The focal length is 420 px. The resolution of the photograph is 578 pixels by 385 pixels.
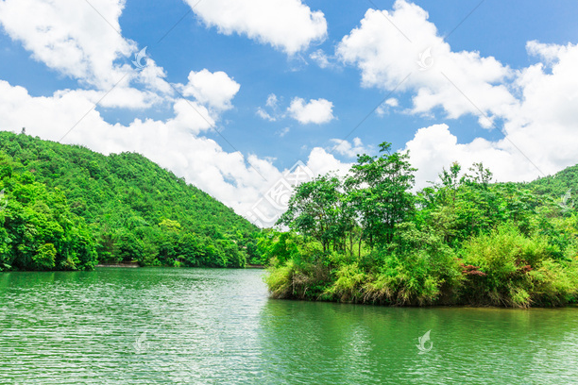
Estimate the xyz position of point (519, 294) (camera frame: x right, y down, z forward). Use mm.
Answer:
(18140, 8110, 32693)

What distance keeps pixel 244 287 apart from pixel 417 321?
111ft

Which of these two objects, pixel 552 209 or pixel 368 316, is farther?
pixel 552 209

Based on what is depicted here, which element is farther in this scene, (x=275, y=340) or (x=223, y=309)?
(x=223, y=309)

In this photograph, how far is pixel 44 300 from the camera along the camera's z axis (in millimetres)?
28555

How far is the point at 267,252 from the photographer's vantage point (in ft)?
145

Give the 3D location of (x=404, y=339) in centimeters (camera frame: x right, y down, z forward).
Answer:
(525, 670, 1879)

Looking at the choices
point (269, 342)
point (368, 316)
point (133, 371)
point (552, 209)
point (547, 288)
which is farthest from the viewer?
point (552, 209)

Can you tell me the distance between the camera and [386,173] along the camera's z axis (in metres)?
36.9

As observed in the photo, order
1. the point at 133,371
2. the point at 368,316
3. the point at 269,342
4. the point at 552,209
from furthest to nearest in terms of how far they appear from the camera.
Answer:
the point at 552,209 → the point at 368,316 → the point at 269,342 → the point at 133,371

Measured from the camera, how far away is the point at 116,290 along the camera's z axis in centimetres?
4064

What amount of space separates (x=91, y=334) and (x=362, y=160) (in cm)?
2671

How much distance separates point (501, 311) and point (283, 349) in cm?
2200

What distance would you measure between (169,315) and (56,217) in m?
63.5

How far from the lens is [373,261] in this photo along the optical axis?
34.9 m

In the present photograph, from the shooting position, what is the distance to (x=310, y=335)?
765 inches

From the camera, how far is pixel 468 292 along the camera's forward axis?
35.2 metres

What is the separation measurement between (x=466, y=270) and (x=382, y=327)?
14876 millimetres

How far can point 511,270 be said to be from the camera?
1292 inches

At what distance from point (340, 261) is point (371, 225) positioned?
13.9 ft

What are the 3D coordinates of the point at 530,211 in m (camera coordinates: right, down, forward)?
(23.17, 1.93, 40.11)

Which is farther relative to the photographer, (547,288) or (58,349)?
(547,288)

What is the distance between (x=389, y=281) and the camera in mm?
32658
